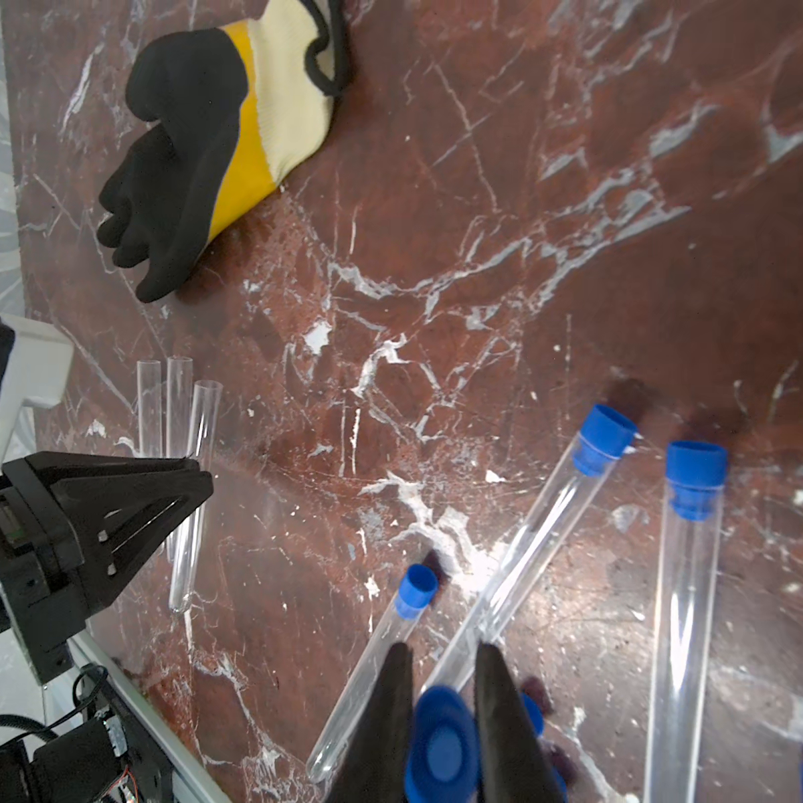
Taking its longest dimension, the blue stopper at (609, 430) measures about 2.2 cm.
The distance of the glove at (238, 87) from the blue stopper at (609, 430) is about 24.4 cm.
